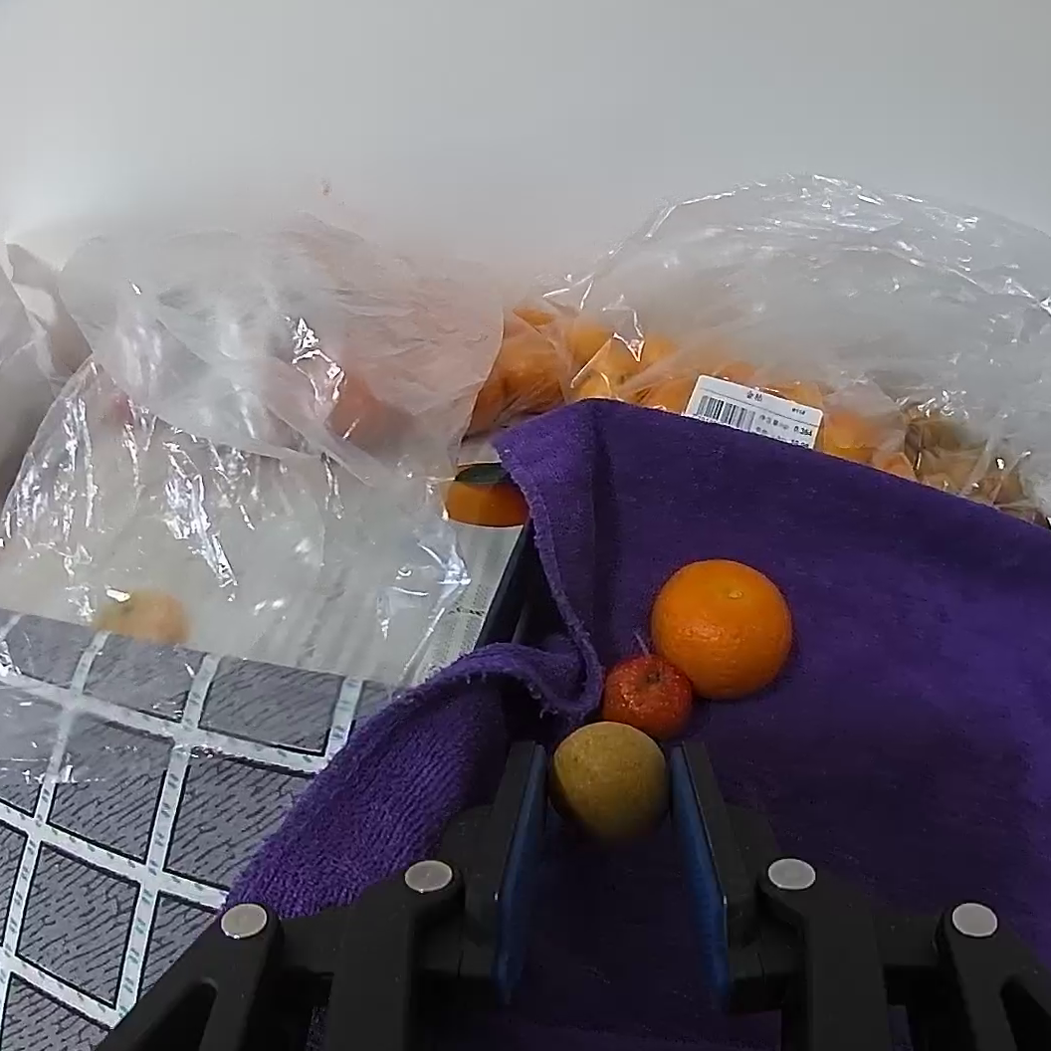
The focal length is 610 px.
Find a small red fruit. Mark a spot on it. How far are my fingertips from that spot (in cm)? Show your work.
Where the fingertips would meet: pixel (605, 761), depth ≈ 13.1 cm
Small red fruit: pixel (647, 697), depth ≈ 14.7 cm
Forward = object depth - fingertip depth = 14.7 - 13.1 = 1.6 cm
Right of the fingertips ≈ 1.0 cm
Down from the fingertips ≈ -1.2 cm
Straight-line distance = √(forward² + right² + down²) = √(1.6² + 1.0² + (-1.2)²) = 2.2 cm
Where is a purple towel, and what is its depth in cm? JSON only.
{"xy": [916, 630], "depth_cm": 20.5}
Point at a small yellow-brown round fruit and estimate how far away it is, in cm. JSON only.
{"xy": [609, 781], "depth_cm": 11.1}
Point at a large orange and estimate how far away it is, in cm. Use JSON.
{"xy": [722, 627], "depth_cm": 15.6}
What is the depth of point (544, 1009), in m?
0.100
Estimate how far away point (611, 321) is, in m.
0.254
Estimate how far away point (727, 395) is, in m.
0.249
